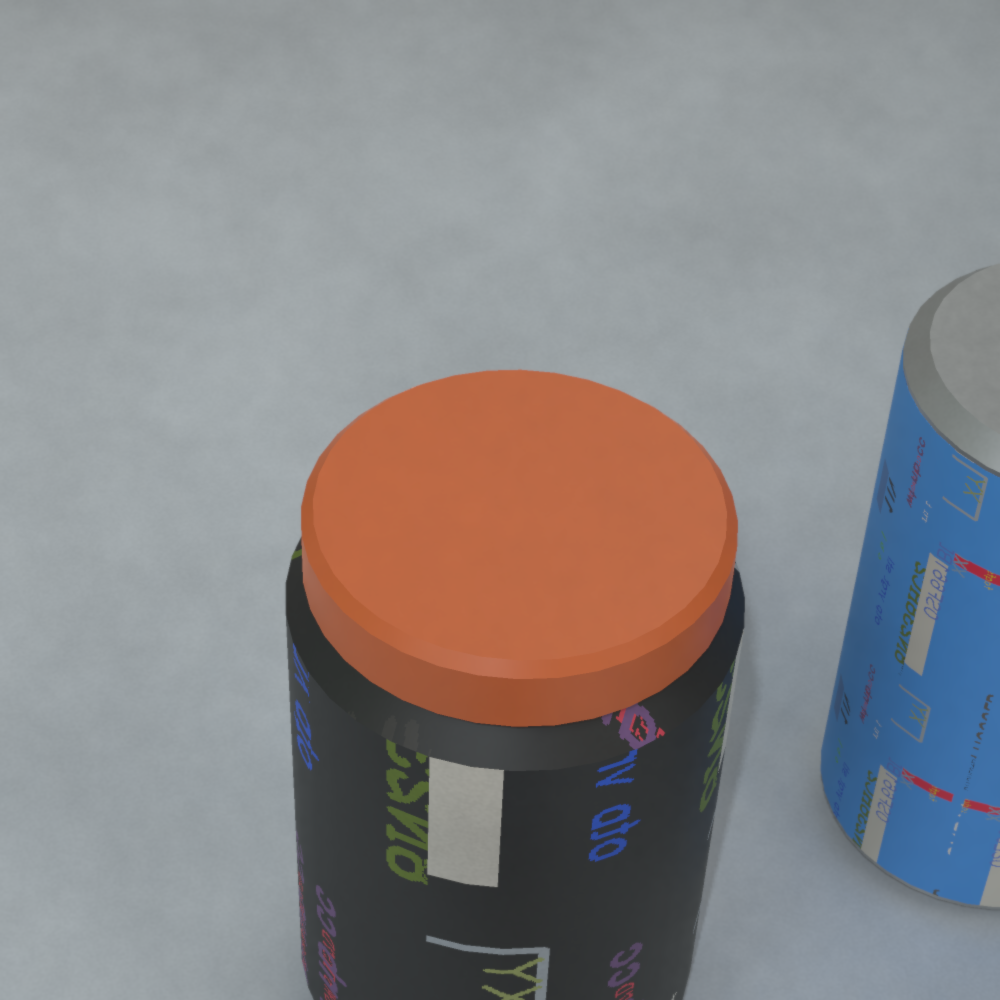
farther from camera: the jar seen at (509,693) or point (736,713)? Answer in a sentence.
In terms of distance to the camera, between the jar seen at (509,693) and point (736,713) the larger belongs to point (736,713).

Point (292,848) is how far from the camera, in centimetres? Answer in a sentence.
The estimated depth of point (292,848) from the camera is 47.4 cm.

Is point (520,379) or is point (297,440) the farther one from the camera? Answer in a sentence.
Ranking point (520,379) and point (297,440) by depth, the farther comes out as point (297,440).

